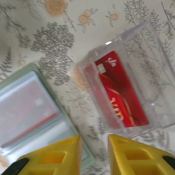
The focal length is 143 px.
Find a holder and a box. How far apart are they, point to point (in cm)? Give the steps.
Holder: pixel (23, 116), depth: about 18.2 cm
Box: pixel (165, 87), depth: about 19.7 cm
Difference in the image plane: about 19.4 cm
Depth difference = 19.7 - 18.2 = 1.5 cm
Total distance = sqrt(difference in the image plane^2 + depth difference^2) = sqrt(19.4^2 + 1.5^2) = 19.5 cm
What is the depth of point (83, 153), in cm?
19.1
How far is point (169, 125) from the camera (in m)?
0.198
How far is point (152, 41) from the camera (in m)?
0.196
